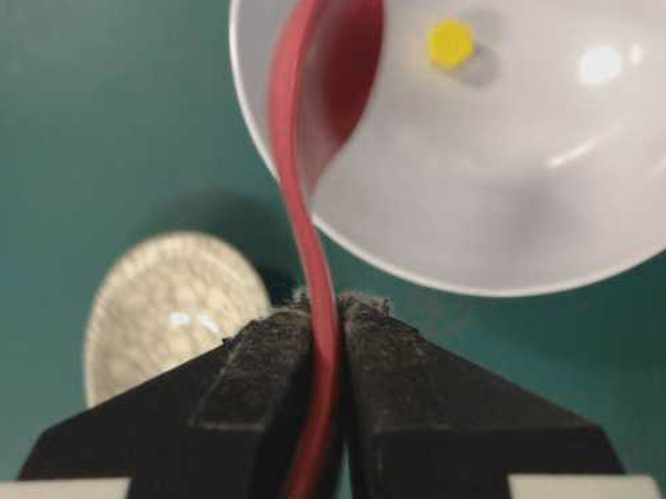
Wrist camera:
From where the picture was taken, the block at (452, 43) is about 28.4 cm away.
In this image, the depth of the surface at (398, 106) is roughly 29.4 cm.
The actual distance between the surface at (159, 50) and the block at (452, 43) is close to 11.0 cm.
The camera is separated from the surface at (532, 139) by 28.8 cm.
